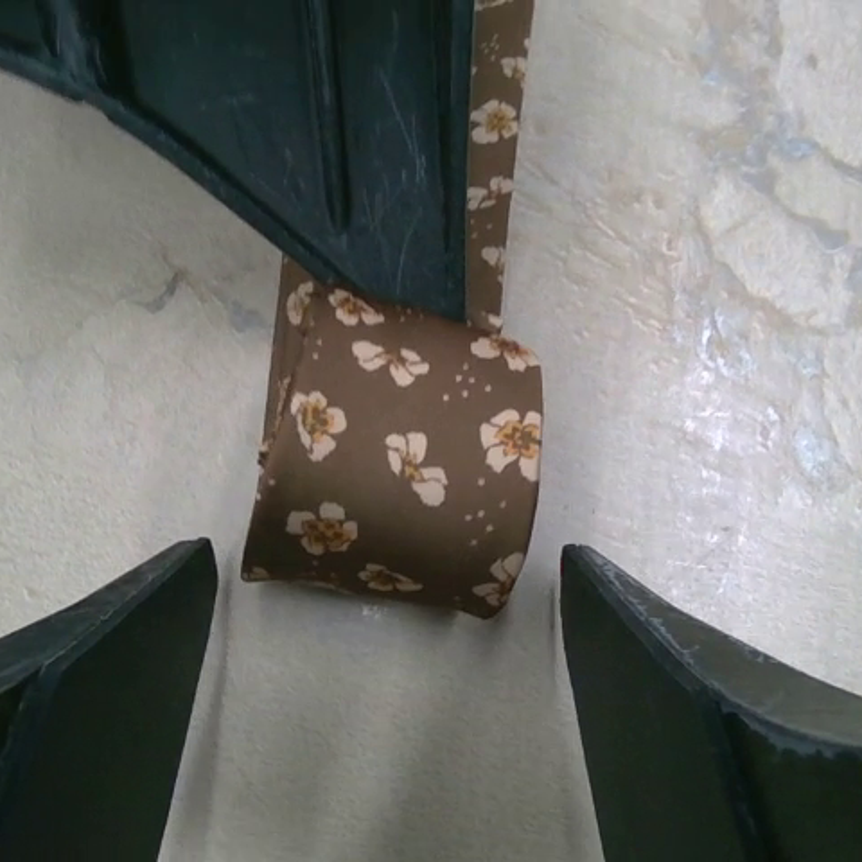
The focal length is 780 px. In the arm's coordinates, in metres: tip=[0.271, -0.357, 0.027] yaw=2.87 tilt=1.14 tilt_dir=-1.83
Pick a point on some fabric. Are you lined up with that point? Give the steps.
Fabric: pixel (399, 449)
Spot straight below the gripper: (384, 562)
Offset right in the picture ~ 0.004 m
Offset up in the picture ~ 0.015 m
Picture right, in the arm's axes = (cos(yaw), sin(yaw)) = (cos(2.87), sin(2.87)) = (-0.963, 0.268)
Picture up, in the arm's axes = (-sin(yaw), cos(yaw)) = (-0.268, -0.963)
Move = offset right * picture right + offset up * picture up = 0.004 * (-0.963, 0.268) + 0.015 * (-0.268, -0.963) = (-0.008, -0.013) m
Goal = tip + move = (0.271, -0.357) + (-0.008, -0.013) = (0.263, -0.370) m
Distance to move = sqrt((-0.008)**2 + (-0.013)**2) = 0.015 m
Lined up (within 0.02 m)? 0.015 < 0.02, so yes
